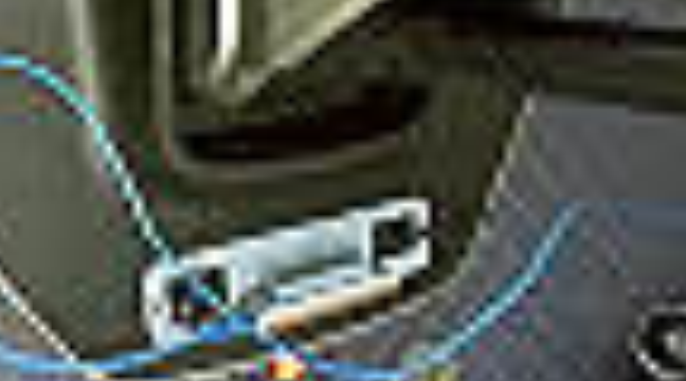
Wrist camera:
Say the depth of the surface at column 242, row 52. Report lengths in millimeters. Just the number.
412
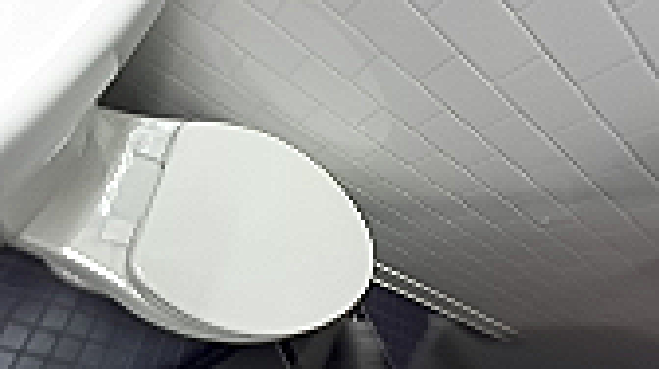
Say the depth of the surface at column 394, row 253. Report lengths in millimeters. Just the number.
1146
